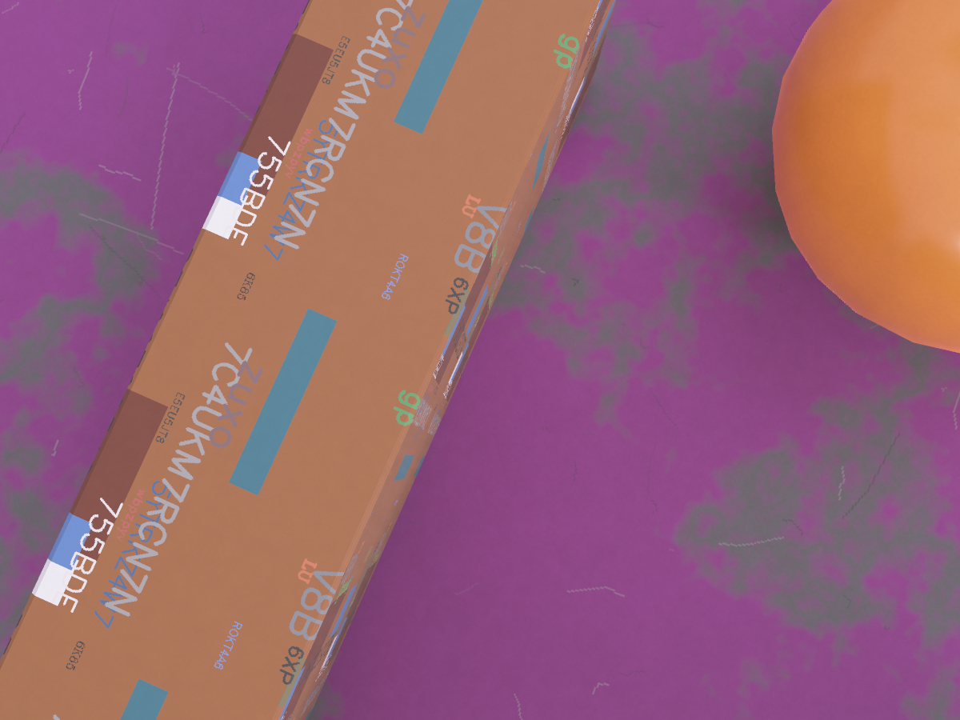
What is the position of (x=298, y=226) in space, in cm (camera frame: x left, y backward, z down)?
(2.6, -17.5, -1.9)

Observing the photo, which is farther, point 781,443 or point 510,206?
point 781,443

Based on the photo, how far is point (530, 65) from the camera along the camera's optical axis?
6.96 inches

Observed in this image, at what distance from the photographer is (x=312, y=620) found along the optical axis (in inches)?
6.70

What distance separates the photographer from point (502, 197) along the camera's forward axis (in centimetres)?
17.5

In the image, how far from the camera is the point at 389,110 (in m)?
0.176

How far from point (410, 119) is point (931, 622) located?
0.527 ft

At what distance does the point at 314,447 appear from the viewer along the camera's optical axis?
0.172 meters

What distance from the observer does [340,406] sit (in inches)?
6.79

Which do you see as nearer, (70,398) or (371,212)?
(371,212)

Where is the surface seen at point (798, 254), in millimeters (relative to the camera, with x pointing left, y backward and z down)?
(-69, -264, -23)

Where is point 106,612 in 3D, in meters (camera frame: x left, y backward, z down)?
(0.052, -0.170, 0.035)

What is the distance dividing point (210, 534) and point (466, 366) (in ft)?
0.328

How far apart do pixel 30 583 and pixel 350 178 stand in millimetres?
134

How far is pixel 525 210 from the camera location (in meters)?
0.227

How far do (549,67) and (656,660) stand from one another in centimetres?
13.5

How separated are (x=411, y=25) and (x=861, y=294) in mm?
98

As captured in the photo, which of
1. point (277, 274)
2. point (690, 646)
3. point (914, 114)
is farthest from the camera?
point (690, 646)

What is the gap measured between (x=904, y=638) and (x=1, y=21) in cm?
23.6

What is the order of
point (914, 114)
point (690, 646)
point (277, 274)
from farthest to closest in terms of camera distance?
point (690, 646) → point (914, 114) → point (277, 274)

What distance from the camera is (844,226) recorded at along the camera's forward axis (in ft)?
0.698

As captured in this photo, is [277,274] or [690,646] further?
[690,646]

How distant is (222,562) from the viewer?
0.560 ft
